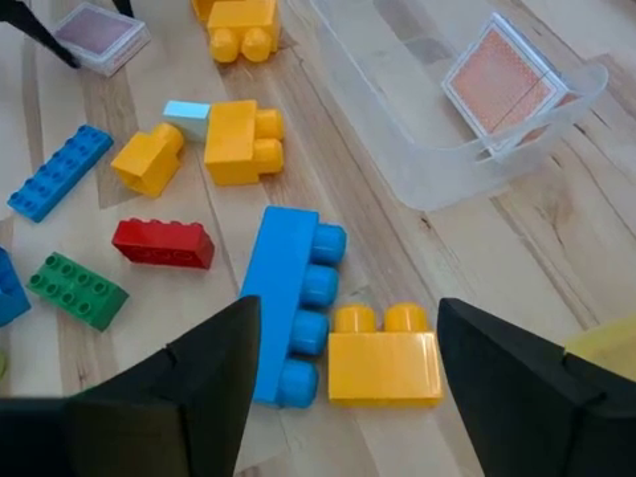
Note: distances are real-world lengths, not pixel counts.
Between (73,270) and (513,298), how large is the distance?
12.04 inches

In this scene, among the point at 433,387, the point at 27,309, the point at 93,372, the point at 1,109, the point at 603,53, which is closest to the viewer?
the point at 433,387

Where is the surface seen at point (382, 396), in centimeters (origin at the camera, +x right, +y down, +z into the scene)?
(3.6, 8.8, 24.0)

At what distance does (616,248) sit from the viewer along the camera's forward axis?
0.300m

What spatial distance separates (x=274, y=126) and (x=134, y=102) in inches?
6.25

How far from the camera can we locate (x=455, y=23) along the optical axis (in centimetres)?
42.4

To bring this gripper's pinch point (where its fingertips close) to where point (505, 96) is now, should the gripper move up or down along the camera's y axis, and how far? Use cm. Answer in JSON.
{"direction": "up", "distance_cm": 12.4}

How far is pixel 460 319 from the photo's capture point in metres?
0.093

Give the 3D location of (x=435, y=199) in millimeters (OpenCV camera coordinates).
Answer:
(83, -28, 307)

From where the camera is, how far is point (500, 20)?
1.052ft

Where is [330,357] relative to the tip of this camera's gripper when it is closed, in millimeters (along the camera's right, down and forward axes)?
(-1, 51, 144)

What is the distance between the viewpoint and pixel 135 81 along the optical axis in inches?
16.65

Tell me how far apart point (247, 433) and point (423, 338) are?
0.122m

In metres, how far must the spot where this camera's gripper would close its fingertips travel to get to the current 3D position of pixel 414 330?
0.162

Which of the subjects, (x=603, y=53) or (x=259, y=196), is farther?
(x=603, y=53)

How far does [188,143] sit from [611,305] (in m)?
0.344

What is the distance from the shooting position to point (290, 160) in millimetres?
359

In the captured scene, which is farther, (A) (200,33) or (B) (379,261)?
(A) (200,33)

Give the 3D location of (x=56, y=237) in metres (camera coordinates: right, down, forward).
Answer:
(-0.212, 0.000, 0.342)

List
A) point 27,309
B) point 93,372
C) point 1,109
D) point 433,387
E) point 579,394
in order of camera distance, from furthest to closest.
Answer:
point 1,109, point 27,309, point 93,372, point 433,387, point 579,394

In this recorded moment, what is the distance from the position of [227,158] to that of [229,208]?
0.131ft

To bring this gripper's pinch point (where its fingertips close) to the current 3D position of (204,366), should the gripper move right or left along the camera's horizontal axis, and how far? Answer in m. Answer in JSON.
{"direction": "left", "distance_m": 0.026}

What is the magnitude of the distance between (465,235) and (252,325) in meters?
0.253

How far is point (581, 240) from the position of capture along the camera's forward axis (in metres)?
0.305

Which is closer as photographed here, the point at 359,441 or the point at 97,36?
the point at 359,441

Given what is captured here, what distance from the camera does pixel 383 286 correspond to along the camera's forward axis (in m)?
0.300

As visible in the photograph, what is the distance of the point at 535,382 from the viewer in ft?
0.222
